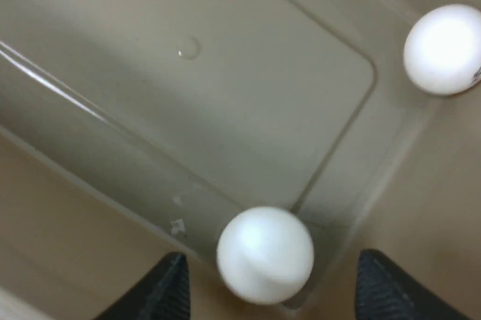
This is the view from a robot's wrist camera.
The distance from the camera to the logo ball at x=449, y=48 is 18.4 cm.
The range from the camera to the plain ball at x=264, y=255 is 17.0 cm.
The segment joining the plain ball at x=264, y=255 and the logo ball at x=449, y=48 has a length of 11.9 cm.
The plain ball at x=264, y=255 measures 4.1 cm across.
